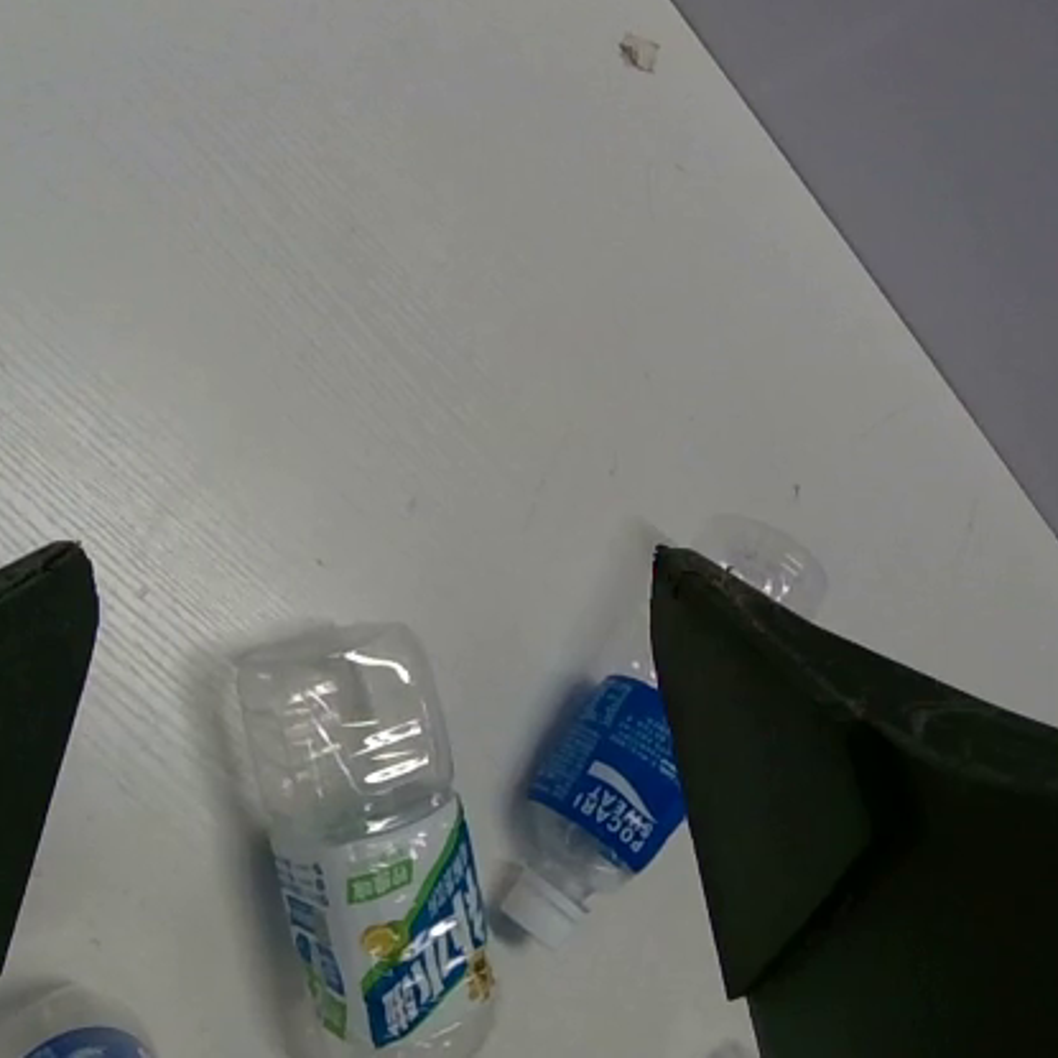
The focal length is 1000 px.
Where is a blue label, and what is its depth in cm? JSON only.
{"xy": [623, 773], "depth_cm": 41.9}
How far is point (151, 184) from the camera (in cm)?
40.6
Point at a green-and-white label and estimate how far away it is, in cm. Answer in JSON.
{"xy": [360, 855], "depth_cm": 34.1}
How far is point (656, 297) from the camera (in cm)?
54.2
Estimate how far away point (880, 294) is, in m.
0.650
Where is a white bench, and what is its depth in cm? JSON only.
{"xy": [118, 217], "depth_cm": 39.7}
